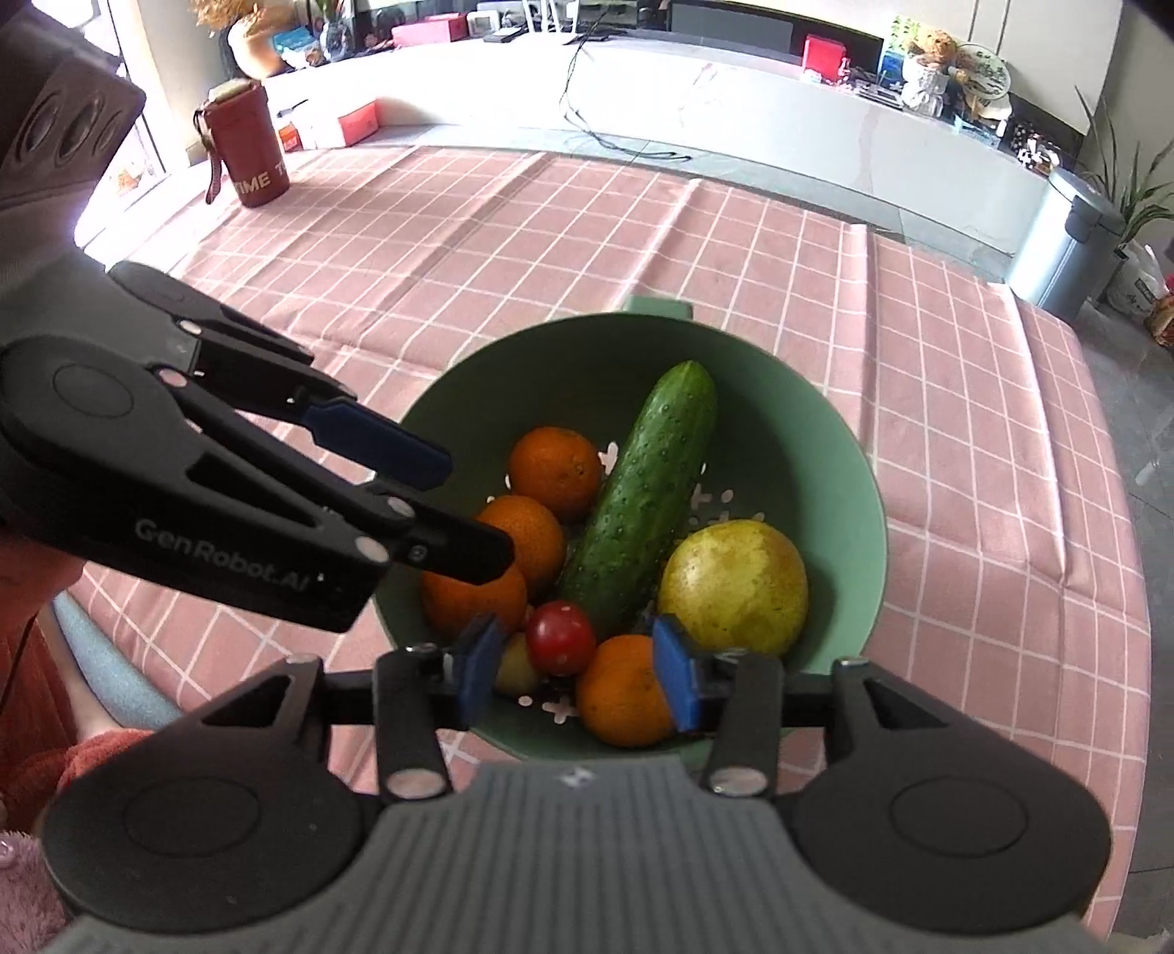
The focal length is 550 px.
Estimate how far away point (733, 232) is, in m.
0.422
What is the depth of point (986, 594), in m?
0.239
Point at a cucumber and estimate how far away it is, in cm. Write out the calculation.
Location: (609, 577)
Edges: (606, 481), (684, 518)
Size in the image = sqrt((684 - 606)^2 + (518 - 481)^2) = 86 px
Actual size: about 3.6 cm
Depth = focal length * actual size / size in the image = 550 * 3.6 / 86 = 23.0 cm
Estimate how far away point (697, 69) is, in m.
1.180
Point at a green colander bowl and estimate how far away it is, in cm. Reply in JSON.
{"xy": [784, 459], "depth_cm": 23.7}
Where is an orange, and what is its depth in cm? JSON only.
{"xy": [621, 700], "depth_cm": 18.4}
